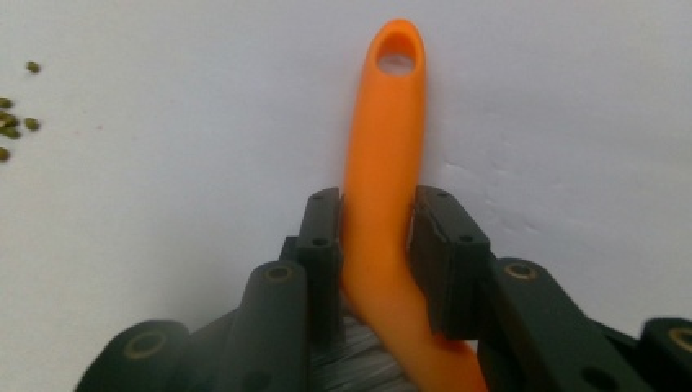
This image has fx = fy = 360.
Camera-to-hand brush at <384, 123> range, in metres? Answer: 0.100 m or so.
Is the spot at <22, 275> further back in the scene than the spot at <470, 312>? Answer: yes
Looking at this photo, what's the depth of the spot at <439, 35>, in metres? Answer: Depth: 0.153 m.
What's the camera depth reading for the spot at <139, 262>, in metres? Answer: Estimated at 0.112 m.
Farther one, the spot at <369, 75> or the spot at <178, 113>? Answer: The spot at <178, 113>, by depth.
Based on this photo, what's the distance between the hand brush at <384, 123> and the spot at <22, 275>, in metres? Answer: About 0.122 m.
